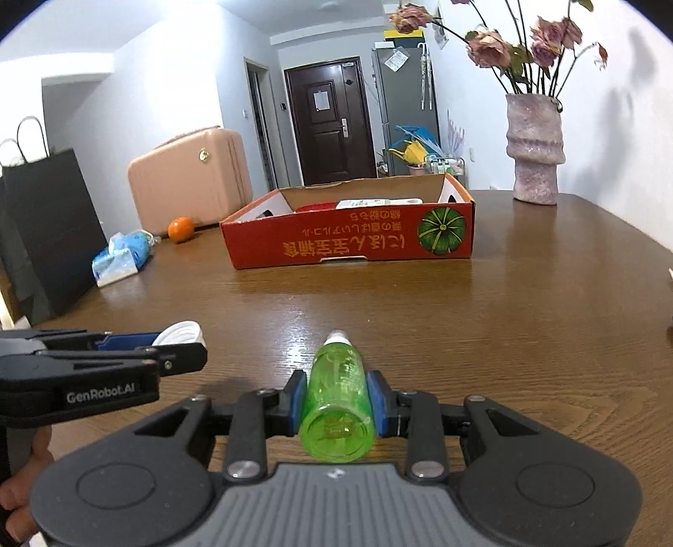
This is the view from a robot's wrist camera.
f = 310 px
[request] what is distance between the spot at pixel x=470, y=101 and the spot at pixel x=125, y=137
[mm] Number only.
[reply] 3272
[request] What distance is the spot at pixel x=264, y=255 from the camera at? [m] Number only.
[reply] 0.399
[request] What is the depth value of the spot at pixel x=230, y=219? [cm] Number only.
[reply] 40.6
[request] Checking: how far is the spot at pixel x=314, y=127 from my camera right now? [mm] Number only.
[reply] 4231
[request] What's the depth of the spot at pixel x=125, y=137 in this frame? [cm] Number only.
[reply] 242.3
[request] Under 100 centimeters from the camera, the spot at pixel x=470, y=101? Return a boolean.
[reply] False
